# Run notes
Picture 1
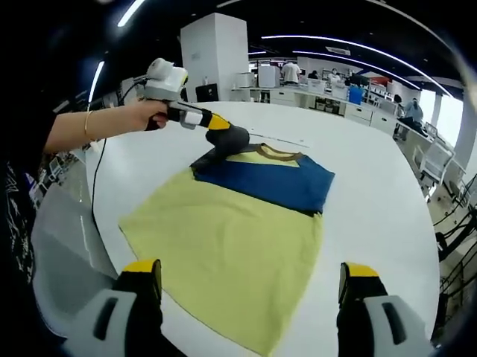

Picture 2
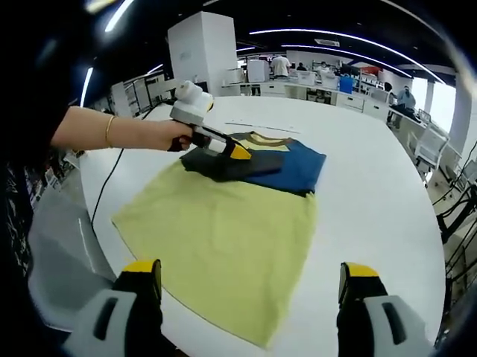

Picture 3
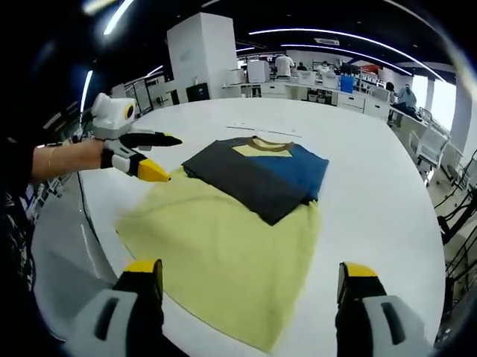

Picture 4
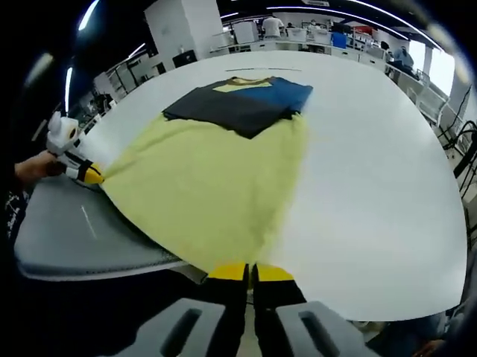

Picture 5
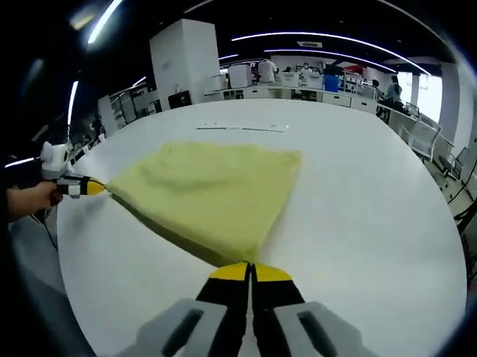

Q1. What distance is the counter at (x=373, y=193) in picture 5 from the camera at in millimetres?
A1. Maybe 181 millimeters.

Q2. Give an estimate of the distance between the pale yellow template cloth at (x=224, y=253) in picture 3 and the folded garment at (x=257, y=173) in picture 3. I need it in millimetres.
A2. Close to 184 millimeters.

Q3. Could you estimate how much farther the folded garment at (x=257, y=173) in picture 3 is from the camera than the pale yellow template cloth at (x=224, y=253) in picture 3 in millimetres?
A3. Around 123 millimeters deeper.

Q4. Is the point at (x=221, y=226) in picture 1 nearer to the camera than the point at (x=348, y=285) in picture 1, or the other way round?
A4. Going with the point at (x=348, y=285) in picture 1.

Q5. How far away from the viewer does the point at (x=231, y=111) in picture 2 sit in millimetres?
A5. It's about 708 millimeters away.

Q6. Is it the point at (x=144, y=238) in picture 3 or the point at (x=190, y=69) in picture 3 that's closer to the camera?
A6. The point at (x=144, y=238) in picture 3 sits closer.

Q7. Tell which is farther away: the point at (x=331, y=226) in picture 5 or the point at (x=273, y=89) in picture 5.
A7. My answer is the point at (x=273, y=89) in picture 5.

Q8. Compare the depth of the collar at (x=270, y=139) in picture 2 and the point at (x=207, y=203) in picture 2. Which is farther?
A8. The collar at (x=270, y=139) in picture 2 is more distant.

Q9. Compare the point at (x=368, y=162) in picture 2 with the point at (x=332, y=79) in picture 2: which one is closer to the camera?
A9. the point at (x=368, y=162) in picture 2

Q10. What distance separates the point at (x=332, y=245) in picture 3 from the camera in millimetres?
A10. It's roughly 194 millimeters from the lens.

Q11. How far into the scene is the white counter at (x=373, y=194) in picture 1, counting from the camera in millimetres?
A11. I'd estimate 287 millimeters.

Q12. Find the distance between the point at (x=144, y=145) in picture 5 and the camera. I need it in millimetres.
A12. About 462 millimeters from the camera.

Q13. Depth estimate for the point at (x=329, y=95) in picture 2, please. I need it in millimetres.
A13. 3538 millimeters or so.

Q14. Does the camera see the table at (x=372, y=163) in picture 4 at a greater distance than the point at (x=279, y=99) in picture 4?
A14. No.

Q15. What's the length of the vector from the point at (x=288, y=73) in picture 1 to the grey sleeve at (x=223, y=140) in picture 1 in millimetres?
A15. Close to 4496 millimeters.

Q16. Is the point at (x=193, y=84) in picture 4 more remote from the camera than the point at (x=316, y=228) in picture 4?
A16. Yes.

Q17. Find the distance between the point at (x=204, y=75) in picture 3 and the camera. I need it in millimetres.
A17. 2184 millimeters or so.

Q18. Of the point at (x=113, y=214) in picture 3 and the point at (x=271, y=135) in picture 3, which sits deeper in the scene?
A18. Looks like the point at (x=271, y=135) in picture 3.

